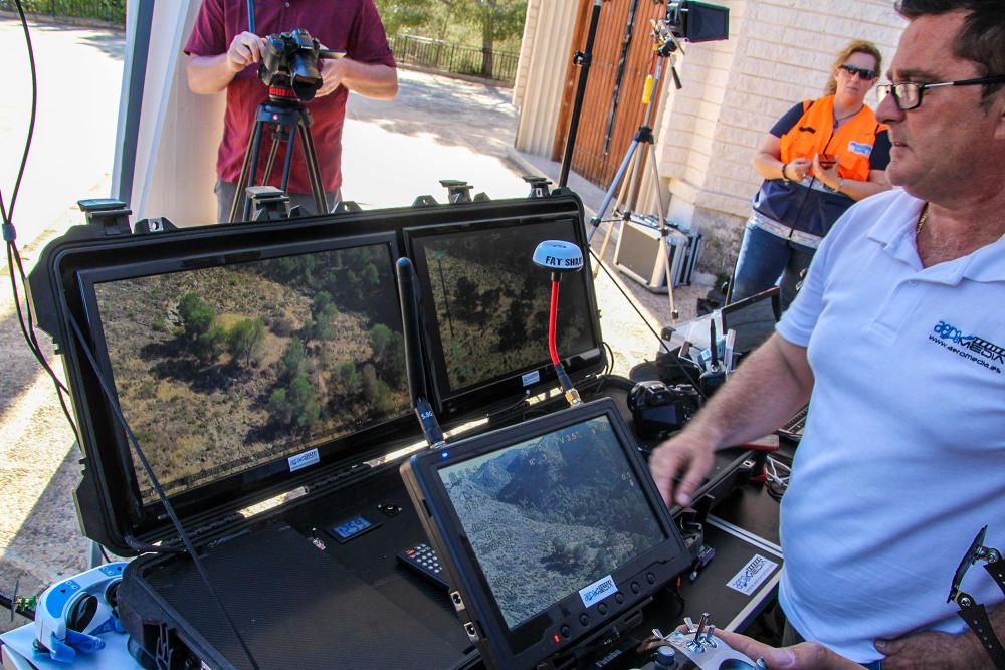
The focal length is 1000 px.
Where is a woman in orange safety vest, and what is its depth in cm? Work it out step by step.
Pixel: (813, 175)
Endpoints: (739, 299), (875, 48)
Size in the image = sqrt((875 - 739)^2 + (299 - 48)^2) = 285 px
True size: about 108.4 cm
Distance from the camera = focal length * true size / size in the image = 1000 * 108.4 / 285 = 380.4 cm
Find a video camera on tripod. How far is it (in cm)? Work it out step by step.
Pixel: (292, 64)
Endpoints: (272, 99), (310, 33)
Size in the image = sqrt((310 - 272)^2 + (99 - 33)^2) = 76 px
True size: about 18.0 cm
Distance from the camera = focal length * true size / size in the image = 1000 * 18.0 / 76 = 236.8 cm
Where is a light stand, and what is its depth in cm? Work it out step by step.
Pixel: (635, 160)
Endpoints: (656, 21), (671, 319)
Size in the image = sqrt((671 - 656)^2 + (319 - 21)^2) = 298 px
True size: about 137.8 cm
Distance from the camera = focal length * true size / size in the image = 1000 * 137.8 / 298 = 462.4 cm
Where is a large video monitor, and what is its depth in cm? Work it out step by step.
Pixel: (248, 360)
Endpoints: (119, 396), (399, 320)
Size in the image = sqrt((399 - 119)^2 + (396 - 320)^2) = 290 px
True size: about 47.4 cm
Distance from the camera = focal length * true size / size in the image = 1000 * 47.4 / 290 = 163.4 cm
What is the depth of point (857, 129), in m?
3.66
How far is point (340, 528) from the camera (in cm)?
171.4
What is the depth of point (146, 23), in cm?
281.0
